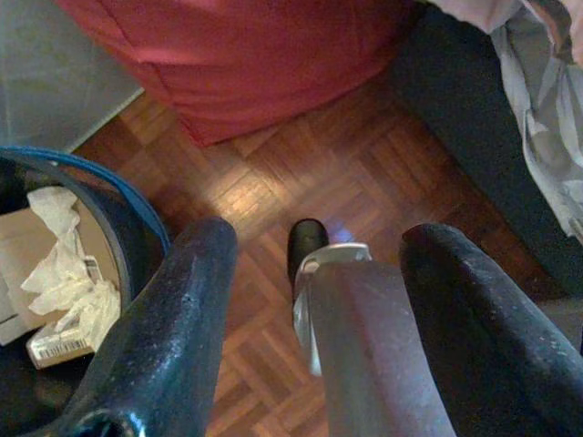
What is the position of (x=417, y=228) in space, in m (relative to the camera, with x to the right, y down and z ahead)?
(0.035, 0.003, 0.098)

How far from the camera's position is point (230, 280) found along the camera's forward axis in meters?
0.09

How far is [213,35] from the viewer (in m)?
0.36

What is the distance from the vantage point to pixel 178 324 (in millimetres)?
61

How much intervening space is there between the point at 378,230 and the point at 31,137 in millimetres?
557

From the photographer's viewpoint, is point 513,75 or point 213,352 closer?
point 213,352

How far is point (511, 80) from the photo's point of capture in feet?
1.19

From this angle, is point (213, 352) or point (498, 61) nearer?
point (213, 352)

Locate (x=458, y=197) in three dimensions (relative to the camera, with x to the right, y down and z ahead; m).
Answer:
(0.293, -0.034, 0.623)

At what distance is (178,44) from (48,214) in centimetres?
28.7

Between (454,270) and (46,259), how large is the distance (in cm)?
55.5

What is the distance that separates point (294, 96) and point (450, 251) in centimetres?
49.9

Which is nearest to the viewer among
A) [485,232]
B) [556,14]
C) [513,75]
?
[556,14]

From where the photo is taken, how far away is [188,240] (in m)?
0.08

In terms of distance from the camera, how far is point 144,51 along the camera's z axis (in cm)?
35.0

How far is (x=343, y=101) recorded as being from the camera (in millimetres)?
626

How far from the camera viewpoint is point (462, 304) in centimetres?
7.0

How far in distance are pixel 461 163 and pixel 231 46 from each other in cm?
41.4

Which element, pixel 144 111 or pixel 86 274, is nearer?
pixel 86 274

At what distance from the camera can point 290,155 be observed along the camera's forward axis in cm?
63.2

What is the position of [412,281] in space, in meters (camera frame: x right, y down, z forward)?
(0.033, 0.017, 0.096)

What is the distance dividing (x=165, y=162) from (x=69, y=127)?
152mm

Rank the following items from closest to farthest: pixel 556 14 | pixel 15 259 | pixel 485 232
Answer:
pixel 556 14 < pixel 15 259 < pixel 485 232
